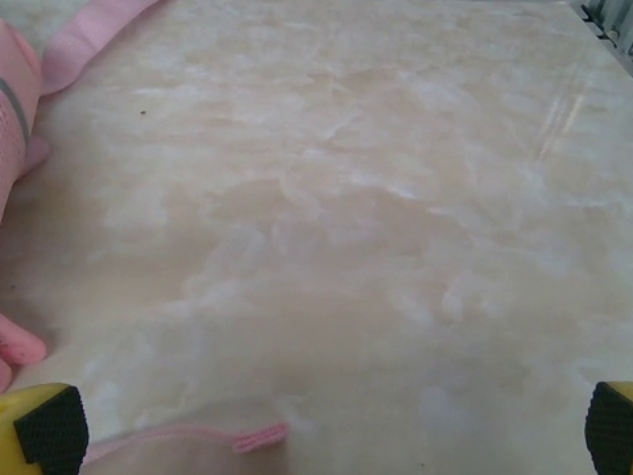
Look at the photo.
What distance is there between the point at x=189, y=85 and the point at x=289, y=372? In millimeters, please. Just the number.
189
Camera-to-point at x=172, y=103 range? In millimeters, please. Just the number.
289
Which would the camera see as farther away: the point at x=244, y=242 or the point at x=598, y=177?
point at x=598, y=177
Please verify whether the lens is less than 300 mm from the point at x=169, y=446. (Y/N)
Y.
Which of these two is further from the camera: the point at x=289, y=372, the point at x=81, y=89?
point at x=81, y=89
